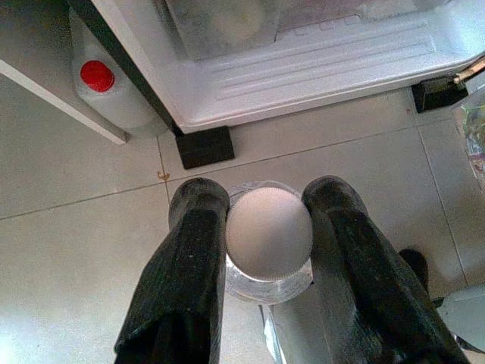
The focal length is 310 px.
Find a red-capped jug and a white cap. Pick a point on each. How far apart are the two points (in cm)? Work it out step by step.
Red-capped jug: at (105, 88), depth ~ 46.8 cm
White cap: at (269, 230), depth ~ 8.7 cm
Offset in the image plane ~ 26.9 cm
Depth offset = 46.8 - 8.7 = 38.1 cm
Straight-line distance = sqrt(offset in the image plane**2 + depth offset**2) = sqrt(26.9**2 + 38.1**2) = 46.6 cm
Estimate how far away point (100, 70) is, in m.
0.450
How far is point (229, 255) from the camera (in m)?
0.085
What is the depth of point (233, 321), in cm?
63.0
